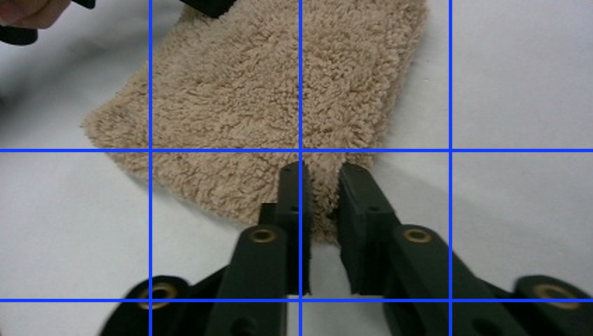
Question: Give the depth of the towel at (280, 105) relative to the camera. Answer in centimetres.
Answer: roughly 12.1 centimeters

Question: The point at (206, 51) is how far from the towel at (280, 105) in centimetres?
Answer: roughly 6.9 centimeters

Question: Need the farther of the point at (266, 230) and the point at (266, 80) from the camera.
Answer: the point at (266, 80)

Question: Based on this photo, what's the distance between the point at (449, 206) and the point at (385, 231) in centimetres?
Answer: roughly 4.5 centimeters

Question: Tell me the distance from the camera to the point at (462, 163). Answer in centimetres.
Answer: roughly 10.8 centimeters

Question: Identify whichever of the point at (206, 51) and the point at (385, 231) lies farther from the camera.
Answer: the point at (206, 51)

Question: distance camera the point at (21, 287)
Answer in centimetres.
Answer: roughly 14.2 centimeters

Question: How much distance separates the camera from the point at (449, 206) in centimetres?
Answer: roughly 10.3 centimeters

